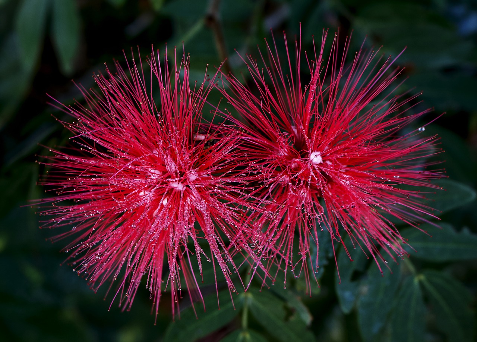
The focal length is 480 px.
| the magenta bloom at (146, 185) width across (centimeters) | 6.6 |
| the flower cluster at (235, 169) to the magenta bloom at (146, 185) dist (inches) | 0.9 |
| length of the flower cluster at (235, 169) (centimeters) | 10.3 |
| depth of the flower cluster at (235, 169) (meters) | 0.126 |
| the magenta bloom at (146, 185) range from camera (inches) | 4.9 |
